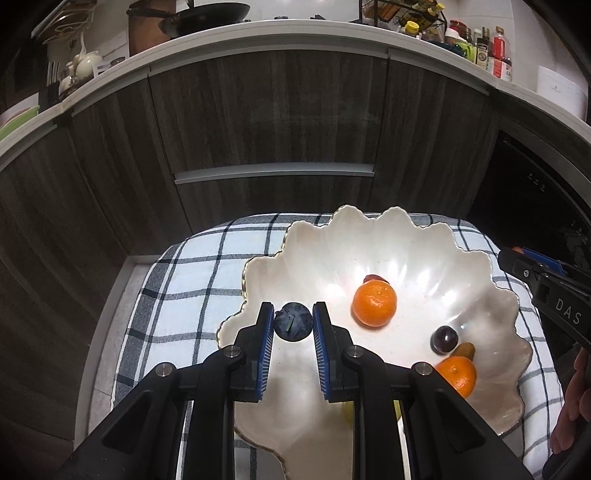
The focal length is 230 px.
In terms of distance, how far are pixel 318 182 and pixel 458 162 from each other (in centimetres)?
47.0

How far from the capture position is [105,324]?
64.2cm

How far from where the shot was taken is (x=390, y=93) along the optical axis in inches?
16.64

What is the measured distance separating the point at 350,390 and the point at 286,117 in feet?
1.85

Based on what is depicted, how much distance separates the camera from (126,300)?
2.532ft

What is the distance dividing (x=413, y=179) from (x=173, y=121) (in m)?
0.71

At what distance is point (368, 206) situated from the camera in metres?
0.68

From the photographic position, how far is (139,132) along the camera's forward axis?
0.46 meters

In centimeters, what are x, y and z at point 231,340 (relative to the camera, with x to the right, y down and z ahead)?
(-4.2, 6.2, 14.7)

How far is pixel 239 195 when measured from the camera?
25.43 inches

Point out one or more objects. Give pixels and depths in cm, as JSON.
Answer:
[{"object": "white scalloped bowl", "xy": [406, 240], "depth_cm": 24.1}, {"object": "tangerine", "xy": [374, 304], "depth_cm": 19.3}, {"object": "dark round grape", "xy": [444, 339], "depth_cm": 17.2}, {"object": "dark blue plum", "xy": [293, 322], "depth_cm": 11.4}]

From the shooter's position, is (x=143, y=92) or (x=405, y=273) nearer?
(x=405, y=273)

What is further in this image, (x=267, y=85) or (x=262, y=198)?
(x=262, y=198)

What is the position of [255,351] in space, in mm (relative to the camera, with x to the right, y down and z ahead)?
(-14, 39, 82)

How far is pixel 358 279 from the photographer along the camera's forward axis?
0.24 meters

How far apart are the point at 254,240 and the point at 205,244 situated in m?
0.07

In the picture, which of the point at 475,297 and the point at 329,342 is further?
the point at 475,297

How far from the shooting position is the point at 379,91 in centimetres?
42.3
